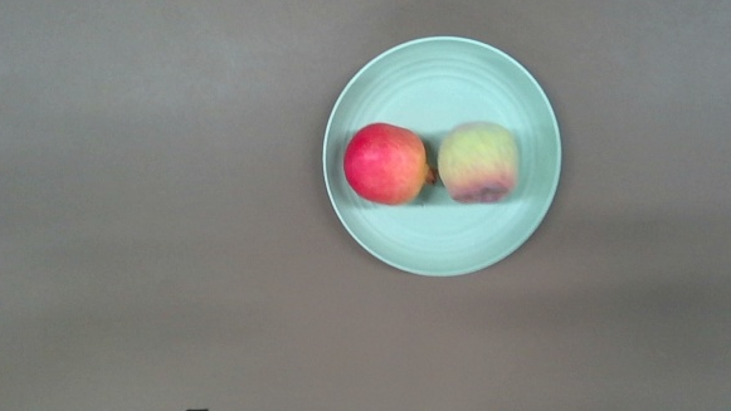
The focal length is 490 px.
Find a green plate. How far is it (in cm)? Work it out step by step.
Location: (430, 84)
Edges: (442, 37), (442, 275)
Size in pixels = 275 - 37 = 238 px
Real size ≈ 22.7 cm
Depth = focal length * real size / size in pixels = 490 * 22.7 / 238 = 46.7 cm
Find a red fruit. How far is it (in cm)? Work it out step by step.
Location: (385, 169)
Edges: (371, 125), (400, 203)
Size in pixels = sqrt((400 - 371)^2 + (203 - 125)^2) = 83 px
Real size ≈ 7.3 cm
Depth = focal length * real size / size in pixels = 490 * 7.3 / 83 = 43.1 cm
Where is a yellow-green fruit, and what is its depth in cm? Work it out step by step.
Location: (478, 153)
Edges: (438, 162), (518, 162)
Size in pixels = 518 - 438 = 80 px
Real size ≈ 6.8 cm
Depth = focal length * real size / size in pixels = 490 * 6.8 / 80 = 41.6 cm
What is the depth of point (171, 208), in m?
0.521
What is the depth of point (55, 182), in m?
0.525
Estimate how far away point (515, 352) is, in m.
0.524
